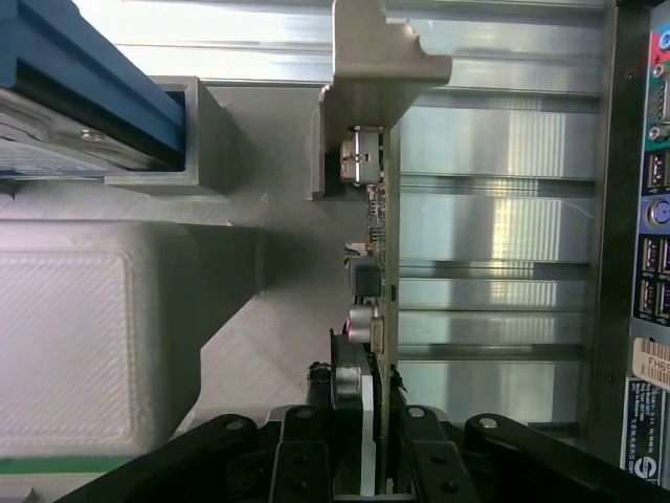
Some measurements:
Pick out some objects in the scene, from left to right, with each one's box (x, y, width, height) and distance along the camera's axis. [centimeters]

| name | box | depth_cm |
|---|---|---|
| white plastic box | [0, 221, 202, 237] | 4.7 |
| computer motherboard port panel | [620, 2, 50, 485] | 18.5 |

